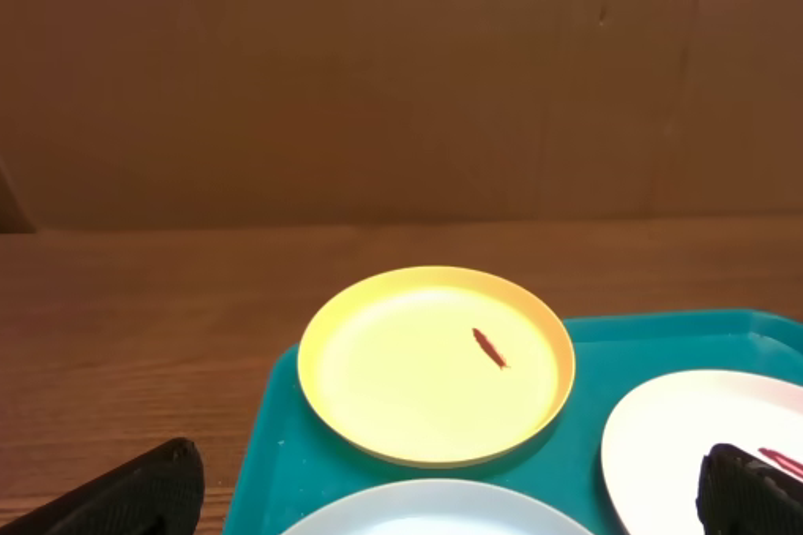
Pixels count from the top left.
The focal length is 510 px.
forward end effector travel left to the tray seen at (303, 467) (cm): 15.1
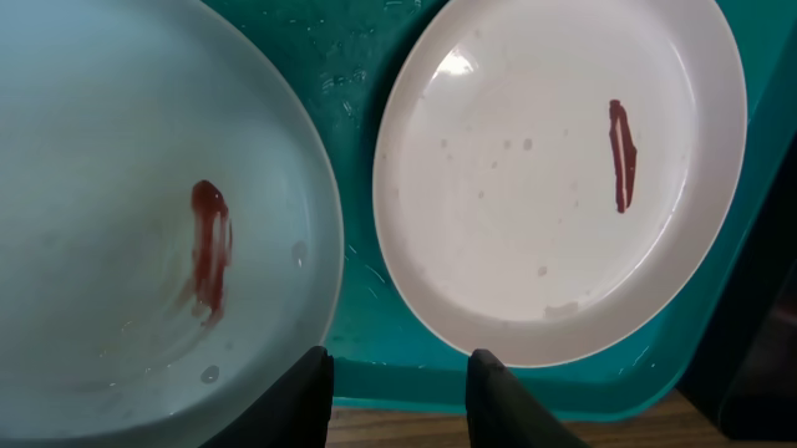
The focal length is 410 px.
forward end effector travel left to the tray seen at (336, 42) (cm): 10.1
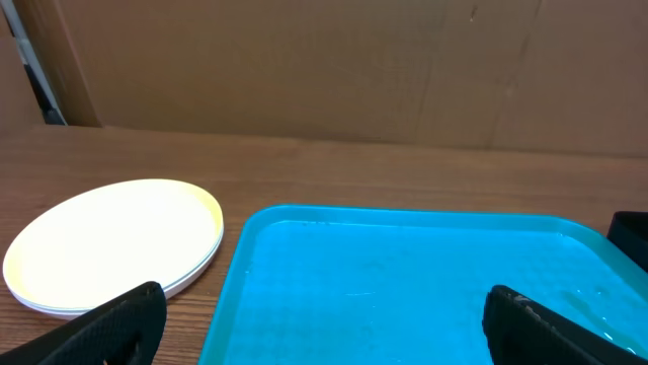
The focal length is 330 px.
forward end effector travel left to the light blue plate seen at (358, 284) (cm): 16.8
